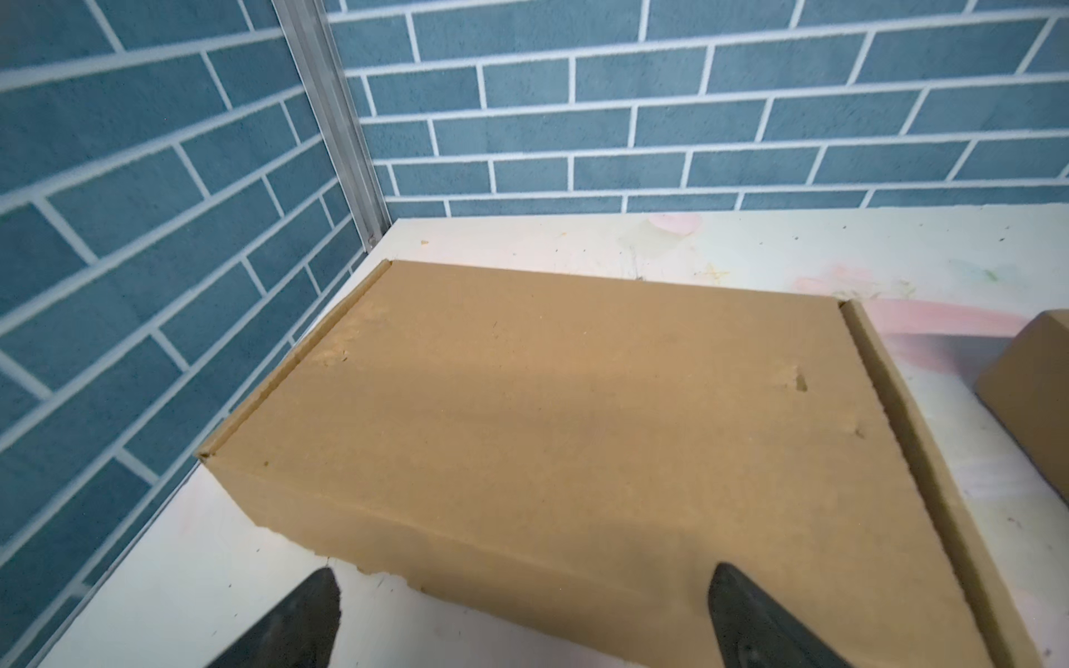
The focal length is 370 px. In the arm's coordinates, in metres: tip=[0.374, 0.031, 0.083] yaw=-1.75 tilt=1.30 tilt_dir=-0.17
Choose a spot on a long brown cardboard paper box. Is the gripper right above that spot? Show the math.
Long brown cardboard paper box: pixel (536, 441)
Spot straight below the gripper: (527, 662)
Error right in the picture ≈ 0.007 m
Error up in the picture ≈ 0.057 m
Picture right, in the arm's axes = (cos(yaw), sin(yaw)) = (cos(-1.75), sin(-1.75)) = (-0.178, -0.984)
Picture up, in the arm's axes = (-sin(yaw), cos(yaw)) = (0.984, -0.178)
Move = error right * picture right + error up * picture up = 0.007 * (-0.178, -0.984) + 0.057 * (0.984, -0.178) = (0.055, -0.017) m
New position = tip + move = (0.374, 0.031) + (0.055, -0.017) = (0.429, 0.014) m
Length of the move = sqrt(0.055^2 + (-0.017)^2) = 0.058 m
Lined up (within 0.02 m)? 0.058 >= 0.02, so no
